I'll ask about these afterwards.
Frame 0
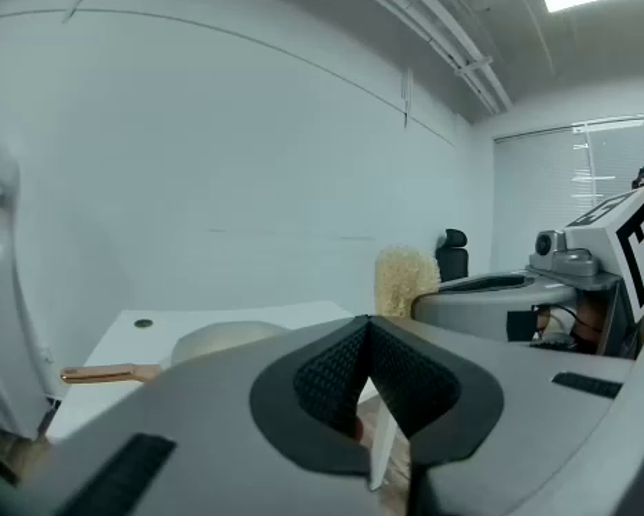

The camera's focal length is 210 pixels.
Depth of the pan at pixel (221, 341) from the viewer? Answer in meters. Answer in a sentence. I'd say 0.61 m.
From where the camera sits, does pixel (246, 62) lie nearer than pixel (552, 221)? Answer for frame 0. yes
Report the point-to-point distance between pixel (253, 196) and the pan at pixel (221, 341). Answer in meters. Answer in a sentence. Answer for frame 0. That's roughly 0.81 m.
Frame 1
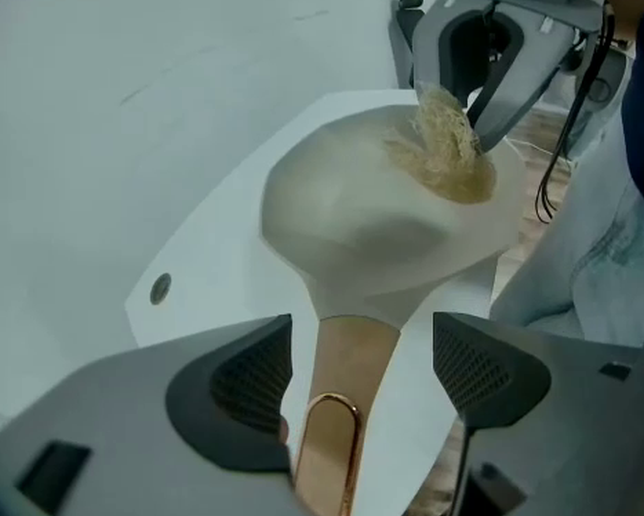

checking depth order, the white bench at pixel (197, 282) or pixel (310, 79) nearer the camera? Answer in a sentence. It's the white bench at pixel (197, 282).
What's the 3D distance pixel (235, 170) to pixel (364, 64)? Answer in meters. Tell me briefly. roughly 1.33 m
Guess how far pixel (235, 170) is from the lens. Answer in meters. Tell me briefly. 0.57 m, roughly.
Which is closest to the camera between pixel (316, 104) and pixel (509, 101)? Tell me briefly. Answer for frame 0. Pixel (316, 104).
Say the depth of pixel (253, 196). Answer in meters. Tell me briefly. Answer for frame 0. 1.16 m, roughly.
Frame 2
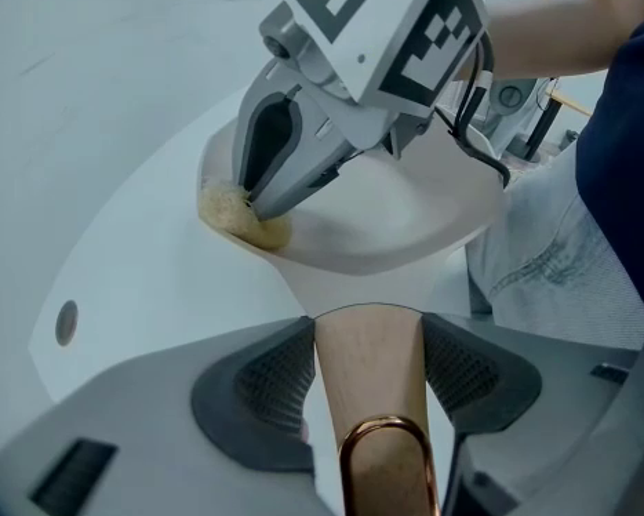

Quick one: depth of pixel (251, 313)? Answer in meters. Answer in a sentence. It's 0.22 m away.
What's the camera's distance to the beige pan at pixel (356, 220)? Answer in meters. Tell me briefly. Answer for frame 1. Roughly 0.30 m.
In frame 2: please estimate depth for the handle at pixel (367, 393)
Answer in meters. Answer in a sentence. The handle at pixel (367, 393) sits about 0.07 m away.
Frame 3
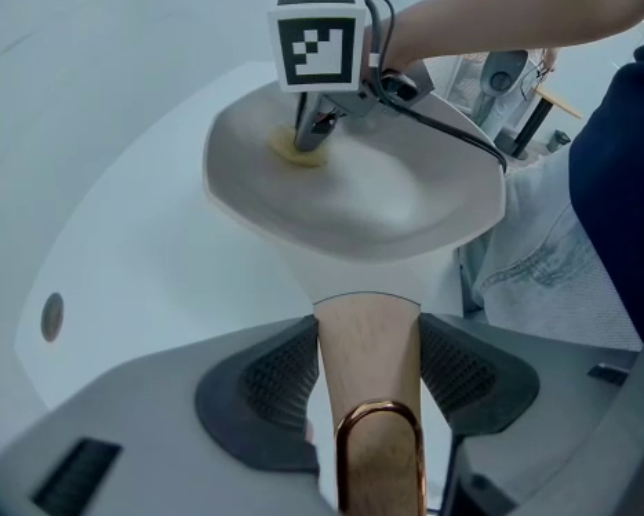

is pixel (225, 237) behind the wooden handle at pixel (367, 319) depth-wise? yes
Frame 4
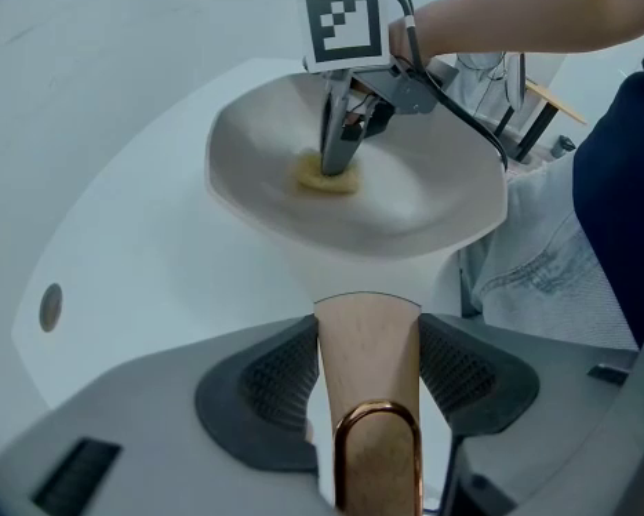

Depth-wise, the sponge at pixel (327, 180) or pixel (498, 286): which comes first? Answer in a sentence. Pixel (498, 286) is in front.
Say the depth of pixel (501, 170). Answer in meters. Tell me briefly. Roughly 0.15 m.
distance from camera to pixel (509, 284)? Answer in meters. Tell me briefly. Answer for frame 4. Roughly 0.14 m.
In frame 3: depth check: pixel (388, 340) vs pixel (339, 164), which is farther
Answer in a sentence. The farther one is pixel (339, 164).
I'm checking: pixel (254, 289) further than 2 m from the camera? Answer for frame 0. no
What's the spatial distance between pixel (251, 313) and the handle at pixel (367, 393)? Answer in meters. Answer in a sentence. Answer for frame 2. I'd say 0.17 m.
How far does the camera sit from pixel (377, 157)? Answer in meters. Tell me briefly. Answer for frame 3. Around 0.28 m.
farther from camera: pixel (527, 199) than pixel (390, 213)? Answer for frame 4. no
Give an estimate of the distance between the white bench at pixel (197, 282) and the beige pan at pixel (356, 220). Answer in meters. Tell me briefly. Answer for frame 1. Around 0.31 m.
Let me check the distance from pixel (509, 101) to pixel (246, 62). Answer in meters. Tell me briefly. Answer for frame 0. Around 3.00 m, point to point.
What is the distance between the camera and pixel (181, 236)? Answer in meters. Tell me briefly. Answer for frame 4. Estimated at 0.25 m.
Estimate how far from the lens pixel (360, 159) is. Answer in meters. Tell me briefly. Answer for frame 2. Around 0.28 m.
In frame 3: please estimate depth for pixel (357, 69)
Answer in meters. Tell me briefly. 0.11 m or so.
